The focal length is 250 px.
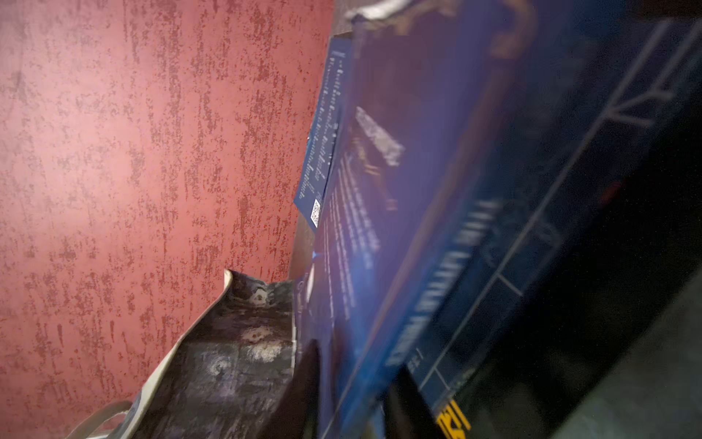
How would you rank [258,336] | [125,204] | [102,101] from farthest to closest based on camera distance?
1. [125,204]
2. [102,101]
3. [258,336]

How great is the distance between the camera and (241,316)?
13.10 inches

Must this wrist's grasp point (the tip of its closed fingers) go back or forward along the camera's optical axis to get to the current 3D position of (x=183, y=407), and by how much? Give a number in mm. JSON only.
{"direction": "forward", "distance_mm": 132}

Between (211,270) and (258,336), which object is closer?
(258,336)

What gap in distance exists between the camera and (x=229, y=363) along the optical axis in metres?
0.263

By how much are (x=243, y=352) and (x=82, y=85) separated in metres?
0.488

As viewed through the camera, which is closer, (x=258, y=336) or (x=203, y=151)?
(x=258, y=336)

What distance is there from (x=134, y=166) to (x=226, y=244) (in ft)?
0.751

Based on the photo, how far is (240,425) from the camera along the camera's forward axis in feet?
0.698

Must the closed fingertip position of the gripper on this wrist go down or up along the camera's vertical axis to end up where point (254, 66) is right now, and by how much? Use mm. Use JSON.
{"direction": "up", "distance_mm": 320}

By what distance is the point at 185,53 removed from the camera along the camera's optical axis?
0.434m

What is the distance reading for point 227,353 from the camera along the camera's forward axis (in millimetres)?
271

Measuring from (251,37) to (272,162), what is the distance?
0.721 feet

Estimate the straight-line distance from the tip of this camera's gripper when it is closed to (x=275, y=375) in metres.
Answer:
0.201

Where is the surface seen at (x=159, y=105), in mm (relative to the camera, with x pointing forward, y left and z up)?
(449, 342, 189)

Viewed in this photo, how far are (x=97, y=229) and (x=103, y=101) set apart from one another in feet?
0.760

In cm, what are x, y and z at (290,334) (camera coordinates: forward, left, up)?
(30.3, 7.0, -13.6)

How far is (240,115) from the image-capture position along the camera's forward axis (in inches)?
19.65

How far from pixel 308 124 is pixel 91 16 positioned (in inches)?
14.47

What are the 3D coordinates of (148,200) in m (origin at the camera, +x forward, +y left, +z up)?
(0.500, 0.404, 0.030)

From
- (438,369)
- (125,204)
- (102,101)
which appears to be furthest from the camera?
(125,204)

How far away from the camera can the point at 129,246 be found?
1.715 feet

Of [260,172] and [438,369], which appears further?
[260,172]

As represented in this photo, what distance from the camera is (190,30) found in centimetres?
42.6

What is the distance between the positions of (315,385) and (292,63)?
1.791 feet

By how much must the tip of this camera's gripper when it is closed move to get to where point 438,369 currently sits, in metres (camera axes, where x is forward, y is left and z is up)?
(0.009, -0.038, -0.010)

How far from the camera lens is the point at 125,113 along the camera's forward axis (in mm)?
438
